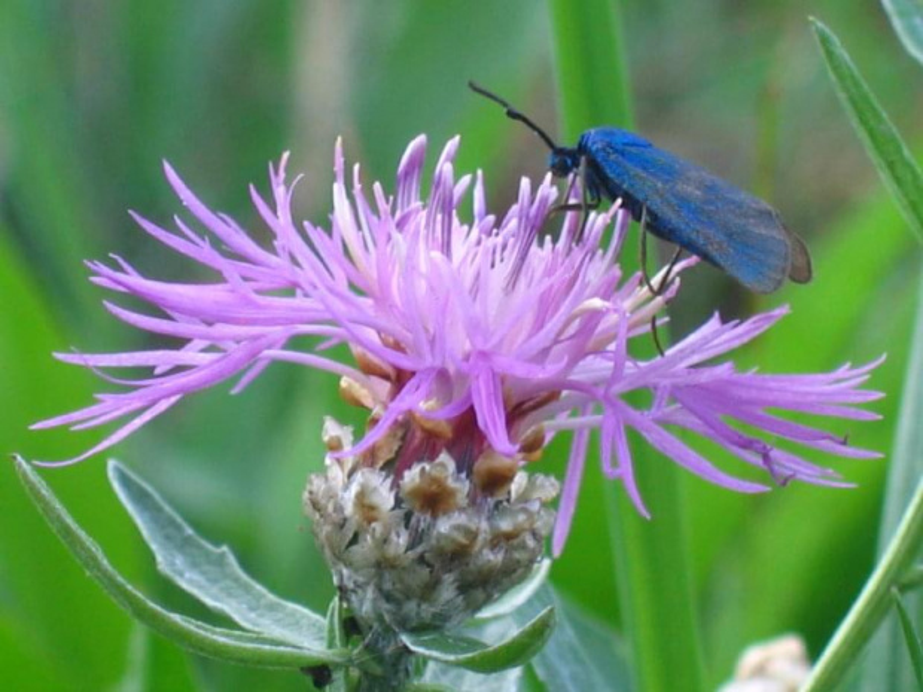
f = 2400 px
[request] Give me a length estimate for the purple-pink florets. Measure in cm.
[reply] Roughly 4.0 cm.
